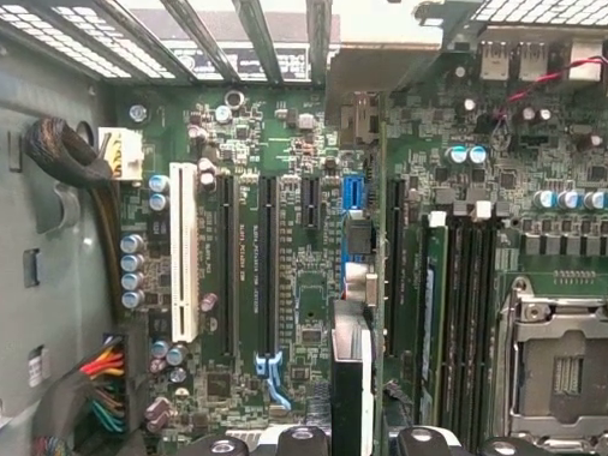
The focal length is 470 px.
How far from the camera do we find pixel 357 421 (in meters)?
0.114

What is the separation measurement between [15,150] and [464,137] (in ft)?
0.630

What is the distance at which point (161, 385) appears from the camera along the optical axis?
0.245m

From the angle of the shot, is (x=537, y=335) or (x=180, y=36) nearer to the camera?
(x=180, y=36)

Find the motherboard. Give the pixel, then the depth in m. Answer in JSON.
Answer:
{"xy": [296, 256], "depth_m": 0.239}

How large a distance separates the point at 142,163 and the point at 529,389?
8.98 inches

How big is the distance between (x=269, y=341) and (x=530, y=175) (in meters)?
0.156

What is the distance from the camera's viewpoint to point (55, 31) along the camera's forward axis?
163mm

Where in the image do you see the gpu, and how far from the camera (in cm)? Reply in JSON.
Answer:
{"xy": [349, 414], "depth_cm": 11.5}

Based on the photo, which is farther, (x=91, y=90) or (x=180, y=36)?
(x=91, y=90)

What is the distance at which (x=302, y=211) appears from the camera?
0.232 meters

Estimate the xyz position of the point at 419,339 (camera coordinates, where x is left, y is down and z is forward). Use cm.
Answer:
(-5.9, 5.7, 23.6)

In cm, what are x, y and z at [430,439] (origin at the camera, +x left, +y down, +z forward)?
(-2.9, 4.8, 10.4)

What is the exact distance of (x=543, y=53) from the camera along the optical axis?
21.3cm

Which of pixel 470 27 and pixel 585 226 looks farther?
pixel 585 226

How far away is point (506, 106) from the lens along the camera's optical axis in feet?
0.742

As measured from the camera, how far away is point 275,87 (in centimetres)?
23.3

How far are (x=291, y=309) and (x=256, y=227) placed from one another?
0.045 metres

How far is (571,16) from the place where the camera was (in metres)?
0.183
